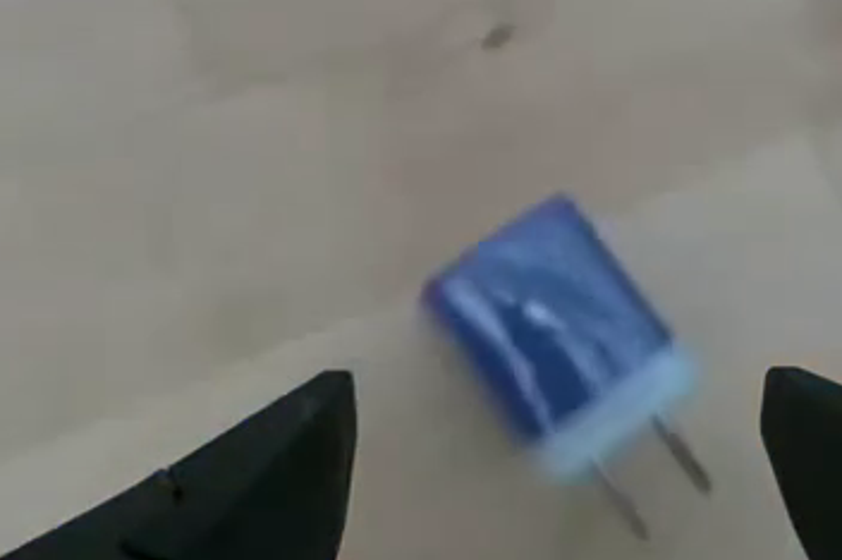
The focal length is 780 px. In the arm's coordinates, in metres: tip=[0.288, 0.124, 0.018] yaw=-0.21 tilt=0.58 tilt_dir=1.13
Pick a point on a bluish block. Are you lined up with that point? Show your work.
Bluish block: at (587, 369)
Where the gripper would land: (556, 394)
Gap right in the image ~ 0.003 m
Gap up in the image ~ 0.003 m
Image right, in the arm's axes = (cos(yaw), sin(yaw)) = (cos(-0.21), sin(-0.21)) = (0.978, -0.208)
Image up, in the arm's axes = (-sin(yaw), cos(yaw)) = (0.208, 0.978)
Move = gap right * image right + gap up * image up = 0.003 * (0.978, -0.208) + 0.003 * (0.208, 0.978) = (0.004, 0.002) m
Goal = tip + move = (0.288, 0.124) + (0.004, 0.002) = (0.292, 0.126) m
Length of the move = sqrt(0.004**2 + 0.002**2) = 0.004 m
Lined up (within 0.02 m)? 0.004 < 0.02, so yes
